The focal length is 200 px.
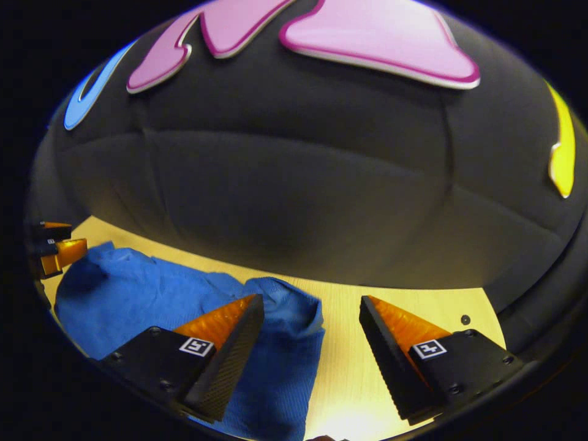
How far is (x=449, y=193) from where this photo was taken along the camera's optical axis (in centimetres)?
16.6

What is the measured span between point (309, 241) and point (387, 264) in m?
0.121

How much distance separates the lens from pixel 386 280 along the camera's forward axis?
272 mm

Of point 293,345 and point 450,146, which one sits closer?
point 450,146

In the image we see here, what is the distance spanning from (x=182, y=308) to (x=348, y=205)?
0.272 m

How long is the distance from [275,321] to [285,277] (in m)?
0.098

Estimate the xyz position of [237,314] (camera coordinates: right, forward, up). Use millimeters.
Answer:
(-39, 113, -70)

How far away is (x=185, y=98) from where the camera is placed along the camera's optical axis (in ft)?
0.503

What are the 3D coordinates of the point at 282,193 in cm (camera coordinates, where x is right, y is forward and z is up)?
(-1.3, 21.4, 3.3)

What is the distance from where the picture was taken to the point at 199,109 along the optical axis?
162 millimetres

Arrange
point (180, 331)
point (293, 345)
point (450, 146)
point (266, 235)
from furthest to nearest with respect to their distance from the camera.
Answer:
point (266, 235) > point (293, 345) > point (450, 146) > point (180, 331)

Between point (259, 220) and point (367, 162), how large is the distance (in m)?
0.150

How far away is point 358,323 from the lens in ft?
0.742

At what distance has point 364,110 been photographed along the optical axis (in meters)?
0.140

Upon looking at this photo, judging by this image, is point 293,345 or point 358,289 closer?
point 293,345

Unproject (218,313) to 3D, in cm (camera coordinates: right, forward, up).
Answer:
(-5.2, 11.0, -7.0)

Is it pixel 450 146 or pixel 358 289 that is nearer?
pixel 450 146

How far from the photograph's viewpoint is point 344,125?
0.154 m

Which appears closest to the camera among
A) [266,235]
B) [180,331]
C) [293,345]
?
[180,331]

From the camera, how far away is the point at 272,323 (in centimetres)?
21.2

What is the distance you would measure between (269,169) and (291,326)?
0.690 feet

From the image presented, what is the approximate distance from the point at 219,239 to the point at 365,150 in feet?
0.799

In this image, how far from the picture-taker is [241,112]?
0.530ft
